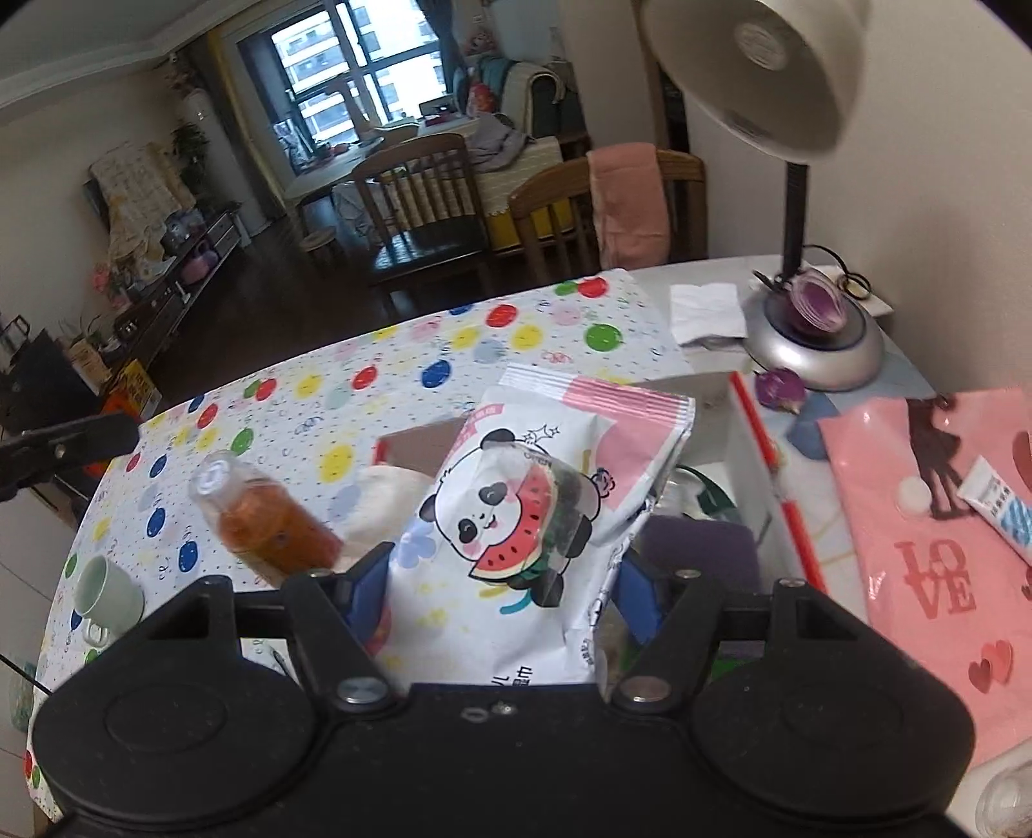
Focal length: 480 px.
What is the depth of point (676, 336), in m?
0.486
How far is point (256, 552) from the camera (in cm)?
28.3
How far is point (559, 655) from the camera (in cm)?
11.1
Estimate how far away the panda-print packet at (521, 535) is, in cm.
13.2
